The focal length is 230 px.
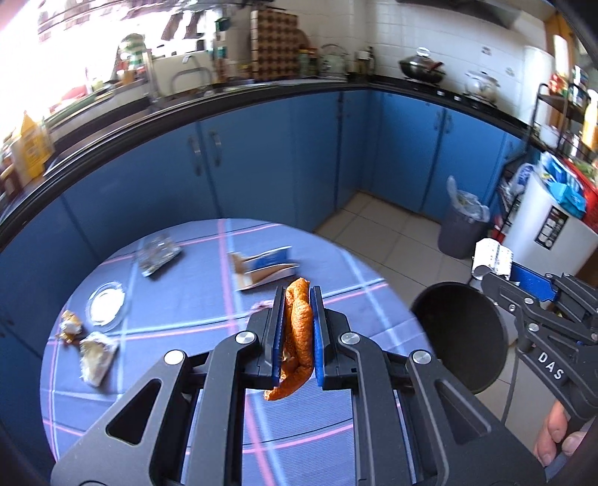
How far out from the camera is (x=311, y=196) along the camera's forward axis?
42.39 inches

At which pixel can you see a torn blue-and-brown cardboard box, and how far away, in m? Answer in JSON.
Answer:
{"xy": [264, 267], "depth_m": 0.281}

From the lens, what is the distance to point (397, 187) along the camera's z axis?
4.475ft

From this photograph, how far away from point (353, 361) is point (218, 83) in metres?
1.176

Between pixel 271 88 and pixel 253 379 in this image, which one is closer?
pixel 253 379

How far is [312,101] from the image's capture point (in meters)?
0.776

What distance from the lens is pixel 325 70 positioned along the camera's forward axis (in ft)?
3.889

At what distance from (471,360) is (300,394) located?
428 millimetres

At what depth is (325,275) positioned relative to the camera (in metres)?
0.303

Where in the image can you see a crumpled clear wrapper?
(159, 254)

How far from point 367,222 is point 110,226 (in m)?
1.274

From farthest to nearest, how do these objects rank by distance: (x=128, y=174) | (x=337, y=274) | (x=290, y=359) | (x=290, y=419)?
(x=128, y=174), (x=337, y=274), (x=290, y=419), (x=290, y=359)

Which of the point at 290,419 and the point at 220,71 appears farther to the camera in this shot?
the point at 220,71

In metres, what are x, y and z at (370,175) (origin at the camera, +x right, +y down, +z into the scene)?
(0.486, -0.437, 1.450)

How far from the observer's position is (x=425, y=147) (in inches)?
43.00

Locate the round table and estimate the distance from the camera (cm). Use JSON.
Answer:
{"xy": [232, 310], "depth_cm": 26.4}

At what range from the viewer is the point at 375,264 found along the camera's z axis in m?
1.103

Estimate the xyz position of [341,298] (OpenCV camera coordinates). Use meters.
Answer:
(0.053, 0.072, 0.274)

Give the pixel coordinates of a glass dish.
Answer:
[107, 305]

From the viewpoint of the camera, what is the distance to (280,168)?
81.9 cm

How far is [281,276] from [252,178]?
0.514 meters
